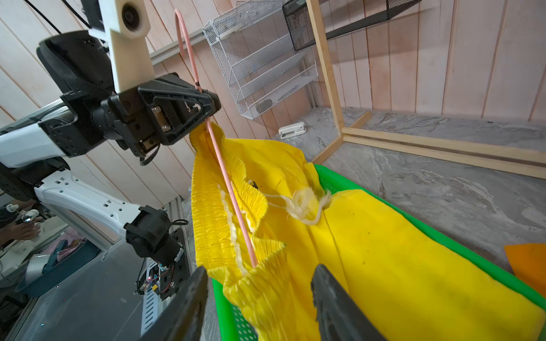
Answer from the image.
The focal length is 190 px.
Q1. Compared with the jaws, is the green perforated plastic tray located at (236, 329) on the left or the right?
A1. left

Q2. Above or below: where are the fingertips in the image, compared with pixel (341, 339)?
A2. above

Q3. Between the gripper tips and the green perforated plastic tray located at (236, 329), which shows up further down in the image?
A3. the green perforated plastic tray located at (236, 329)

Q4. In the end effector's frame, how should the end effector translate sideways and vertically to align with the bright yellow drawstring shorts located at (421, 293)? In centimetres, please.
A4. right 14.5 centimetres; down 8.5 centimetres

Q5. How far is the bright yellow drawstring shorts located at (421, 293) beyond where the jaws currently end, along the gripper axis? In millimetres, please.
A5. 47 millimetres

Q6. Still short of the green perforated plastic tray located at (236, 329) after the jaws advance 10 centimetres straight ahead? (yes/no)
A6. no

